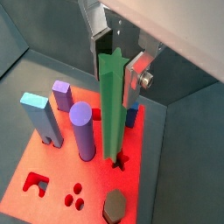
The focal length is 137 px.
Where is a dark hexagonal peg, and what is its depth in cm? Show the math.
Pixel: (114, 206)
Endpoints: (104, 205), (125, 208)
Size in pixels = √((125 − 104)² + (208 − 205)²) = 21 px
Real size ≈ 3.0 cm
Distance from the camera = focal length × real size / size in pixels = 137 × 3.0 / 21 = 19.6 cm
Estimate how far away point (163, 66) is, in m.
0.345
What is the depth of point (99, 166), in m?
0.266
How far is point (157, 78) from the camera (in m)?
0.368
